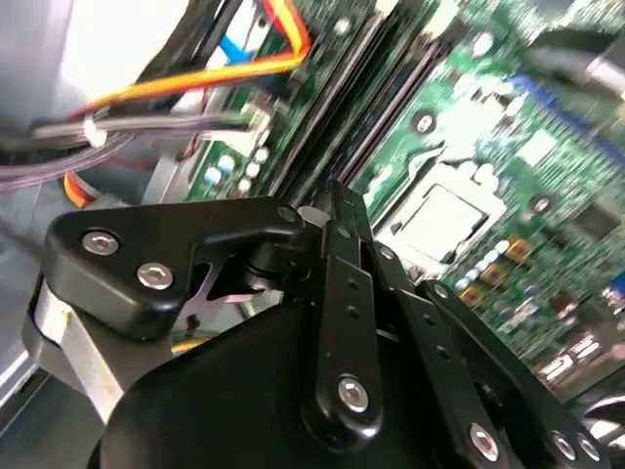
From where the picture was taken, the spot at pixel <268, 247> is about eleven centimetres away.
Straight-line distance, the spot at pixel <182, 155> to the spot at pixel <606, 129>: nineteen centimetres.
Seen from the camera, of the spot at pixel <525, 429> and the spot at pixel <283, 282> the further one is the spot at pixel <283, 282>.
